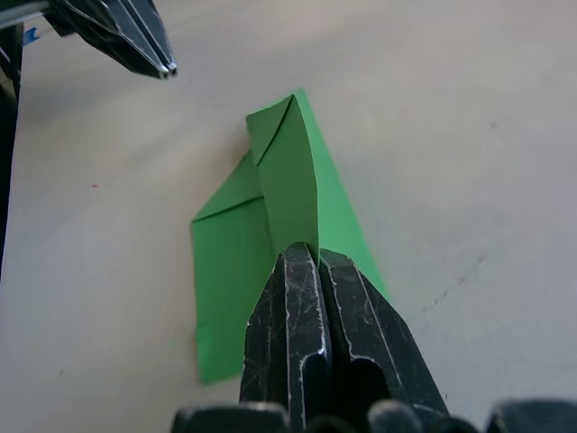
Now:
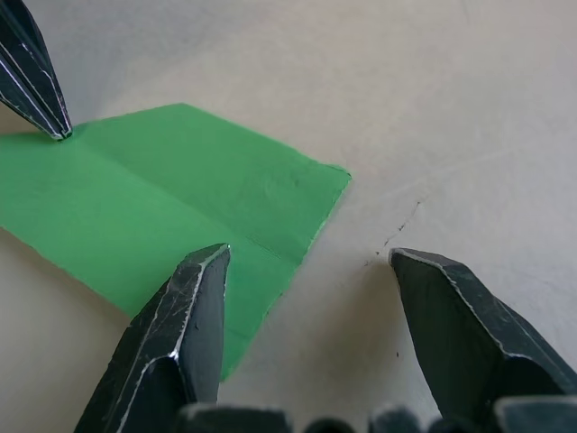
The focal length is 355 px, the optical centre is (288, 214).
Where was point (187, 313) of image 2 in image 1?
on the gripper
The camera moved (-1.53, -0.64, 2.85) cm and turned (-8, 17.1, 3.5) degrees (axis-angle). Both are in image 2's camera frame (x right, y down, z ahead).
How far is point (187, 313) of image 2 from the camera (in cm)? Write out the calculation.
Match in image 1: it moves with the camera, so can't triangulate
Depth ≈ 6.7 cm
